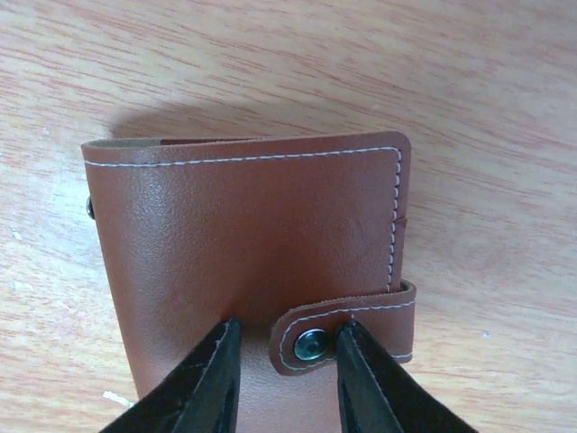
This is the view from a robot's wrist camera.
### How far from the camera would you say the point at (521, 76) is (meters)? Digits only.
0.087

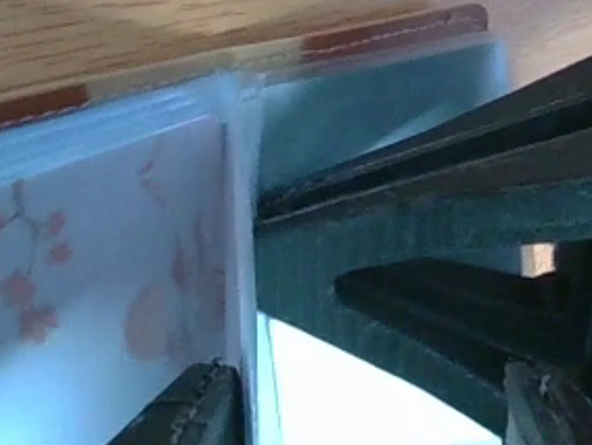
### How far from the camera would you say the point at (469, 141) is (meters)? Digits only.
0.139

